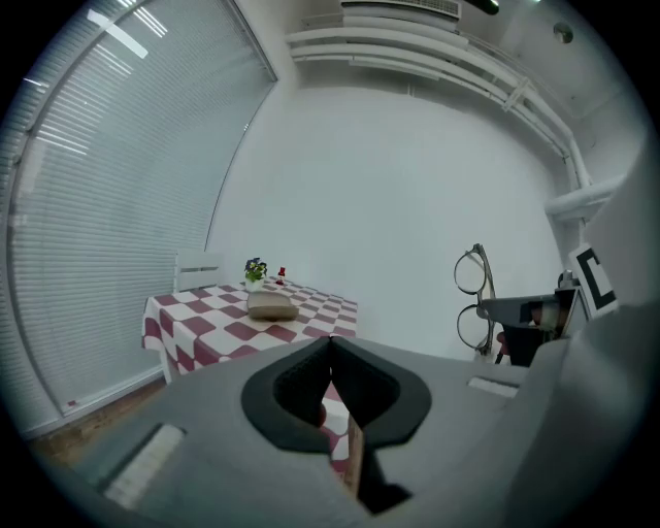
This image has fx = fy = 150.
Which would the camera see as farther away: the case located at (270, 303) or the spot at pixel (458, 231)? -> the spot at pixel (458, 231)
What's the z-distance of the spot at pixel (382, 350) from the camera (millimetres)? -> ~83 millimetres
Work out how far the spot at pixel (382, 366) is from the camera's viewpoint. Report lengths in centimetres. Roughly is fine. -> ~6 centimetres
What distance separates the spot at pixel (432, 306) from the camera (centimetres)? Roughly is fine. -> ~92 centimetres
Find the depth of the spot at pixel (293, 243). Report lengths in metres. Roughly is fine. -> ~1.06 metres
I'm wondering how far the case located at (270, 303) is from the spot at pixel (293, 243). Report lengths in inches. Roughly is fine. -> ~25 inches
